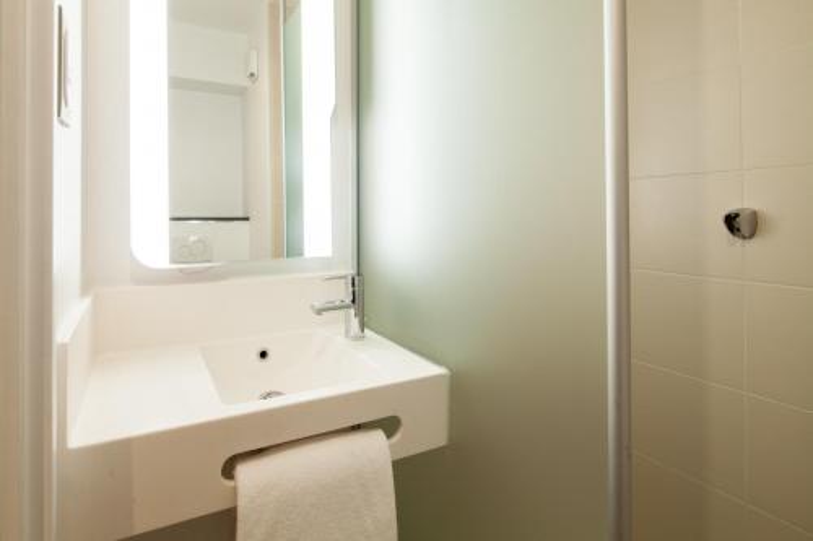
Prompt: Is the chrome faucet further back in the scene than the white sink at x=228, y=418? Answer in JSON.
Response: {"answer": true}

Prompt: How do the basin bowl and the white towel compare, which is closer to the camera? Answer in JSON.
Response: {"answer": "white towel"}

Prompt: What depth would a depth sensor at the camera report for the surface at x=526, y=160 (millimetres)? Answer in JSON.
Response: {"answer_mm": 872}

